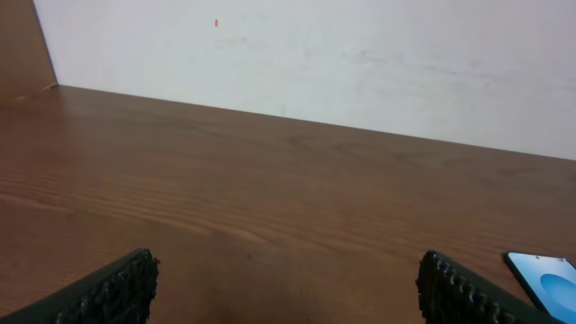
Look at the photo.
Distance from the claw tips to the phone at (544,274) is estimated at three hundred sixty-eight millimetres.
